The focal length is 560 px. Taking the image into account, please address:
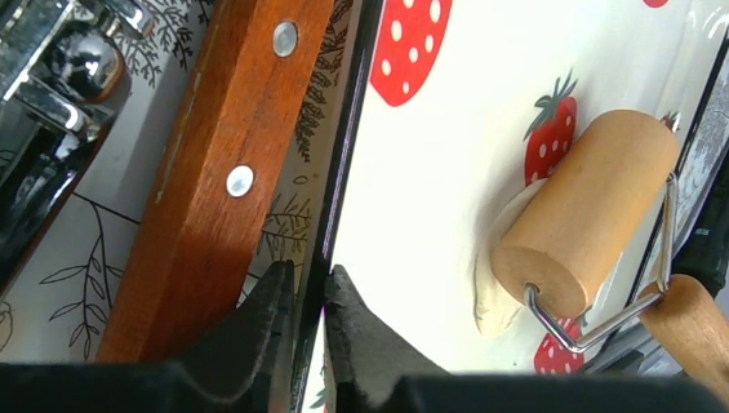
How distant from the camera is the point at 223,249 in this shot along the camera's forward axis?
4.50 inches

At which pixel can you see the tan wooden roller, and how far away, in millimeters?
(586, 213), 243 millimeters

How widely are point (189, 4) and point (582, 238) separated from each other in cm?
18.9

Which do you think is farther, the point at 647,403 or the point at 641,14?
the point at 641,14

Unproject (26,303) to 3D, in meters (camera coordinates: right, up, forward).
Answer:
(-0.065, -0.019, 0.101)

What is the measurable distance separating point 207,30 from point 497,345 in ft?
0.767

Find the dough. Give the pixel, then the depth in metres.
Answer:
[494, 310], 0.268 metres

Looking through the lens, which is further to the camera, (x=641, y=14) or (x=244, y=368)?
(x=641, y=14)

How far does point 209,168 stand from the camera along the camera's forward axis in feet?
0.348

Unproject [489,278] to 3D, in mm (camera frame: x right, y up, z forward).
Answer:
(55, -32, 253)

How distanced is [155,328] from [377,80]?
8.9 cm

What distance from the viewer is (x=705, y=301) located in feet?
0.792

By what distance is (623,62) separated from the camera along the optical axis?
292 mm

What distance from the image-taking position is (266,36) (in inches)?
4.26

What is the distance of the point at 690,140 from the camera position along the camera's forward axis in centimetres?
44.3

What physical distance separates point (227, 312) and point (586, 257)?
169mm

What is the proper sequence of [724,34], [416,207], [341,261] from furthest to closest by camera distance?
[724,34], [416,207], [341,261]

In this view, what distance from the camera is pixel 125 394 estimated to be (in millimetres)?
32

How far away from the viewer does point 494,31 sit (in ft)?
0.635
